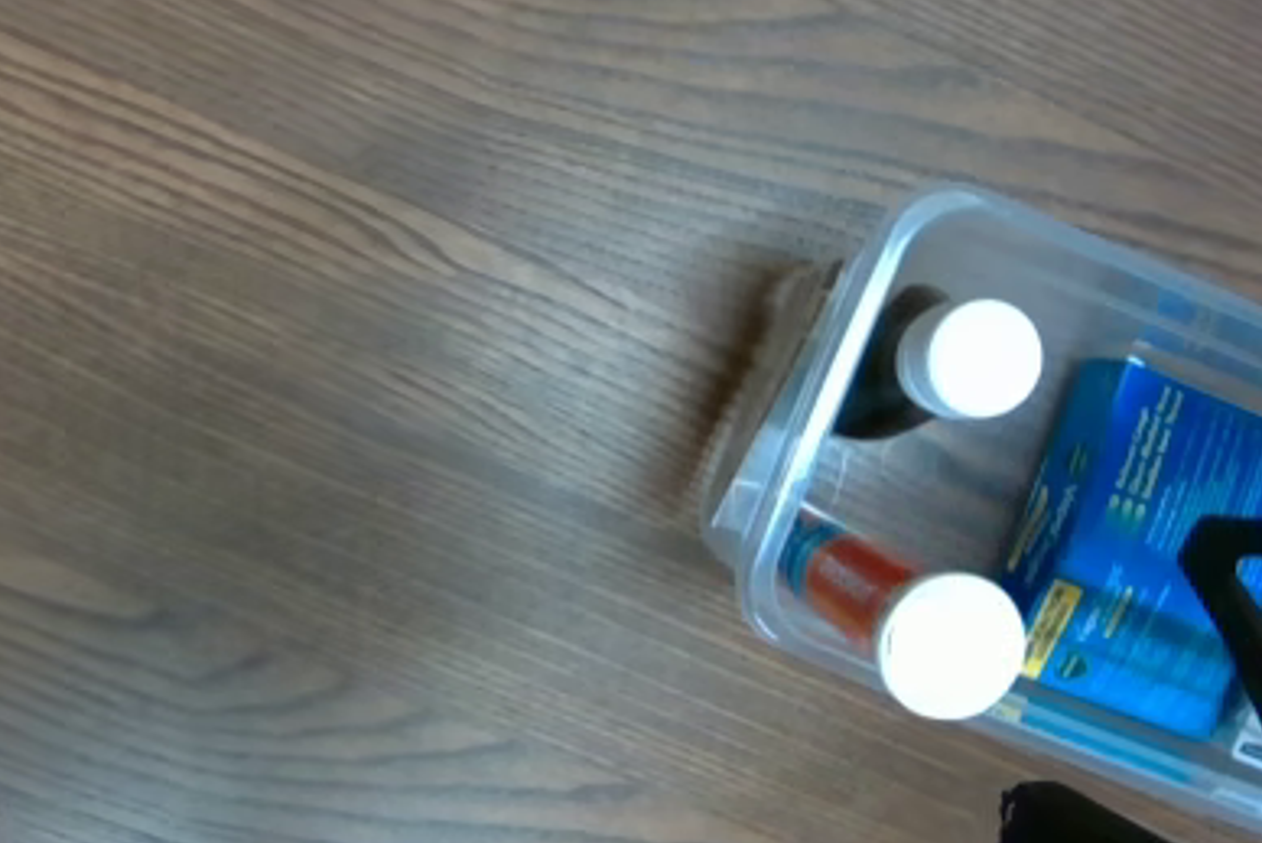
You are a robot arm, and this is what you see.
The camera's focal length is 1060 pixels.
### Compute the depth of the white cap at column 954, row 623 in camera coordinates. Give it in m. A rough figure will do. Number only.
0.24

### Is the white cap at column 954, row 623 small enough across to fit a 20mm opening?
no

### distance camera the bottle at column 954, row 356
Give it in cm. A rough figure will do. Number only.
26

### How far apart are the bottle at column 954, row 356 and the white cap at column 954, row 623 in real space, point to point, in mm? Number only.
66

